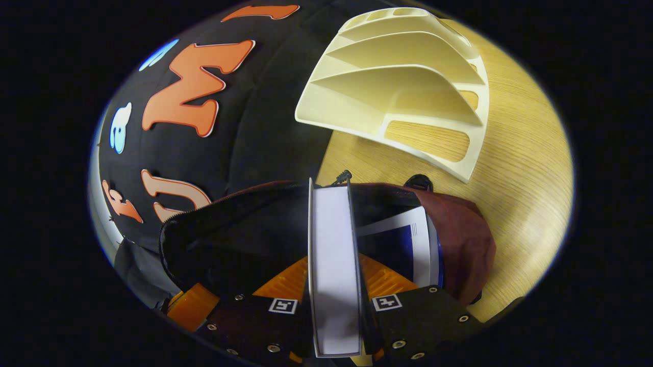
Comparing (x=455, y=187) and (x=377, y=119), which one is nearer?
(x=455, y=187)

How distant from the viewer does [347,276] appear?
98 mm

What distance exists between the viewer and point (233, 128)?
37.3 centimetres

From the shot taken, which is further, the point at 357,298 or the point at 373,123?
the point at 373,123

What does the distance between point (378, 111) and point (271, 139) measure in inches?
12.80

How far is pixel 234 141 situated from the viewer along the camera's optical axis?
39.8 cm

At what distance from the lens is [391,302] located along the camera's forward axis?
0.192ft

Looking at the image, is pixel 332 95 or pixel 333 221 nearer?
pixel 333 221

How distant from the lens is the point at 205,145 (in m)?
0.351

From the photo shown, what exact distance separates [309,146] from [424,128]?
0.383 m

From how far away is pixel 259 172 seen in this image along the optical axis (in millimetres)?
492

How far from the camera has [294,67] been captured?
0.350 m

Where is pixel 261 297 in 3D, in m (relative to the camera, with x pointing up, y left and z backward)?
(-0.069, 0.037, -0.065)

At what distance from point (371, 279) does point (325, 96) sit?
292 millimetres

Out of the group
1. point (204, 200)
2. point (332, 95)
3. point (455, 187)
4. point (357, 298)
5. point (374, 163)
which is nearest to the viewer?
point (357, 298)

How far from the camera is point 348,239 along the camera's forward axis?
0.117 m

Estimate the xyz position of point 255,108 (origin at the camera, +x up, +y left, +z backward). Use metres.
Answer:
(0.251, 0.202, -0.374)

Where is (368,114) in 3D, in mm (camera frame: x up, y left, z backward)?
(157, -78, -276)

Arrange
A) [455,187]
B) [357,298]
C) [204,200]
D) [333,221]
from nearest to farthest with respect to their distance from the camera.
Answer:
[357,298], [333,221], [455,187], [204,200]

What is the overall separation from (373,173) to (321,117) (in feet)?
0.529

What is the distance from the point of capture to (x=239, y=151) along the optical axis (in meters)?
0.421

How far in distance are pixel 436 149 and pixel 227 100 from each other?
19.22 inches

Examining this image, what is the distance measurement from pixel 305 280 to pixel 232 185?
0.483m
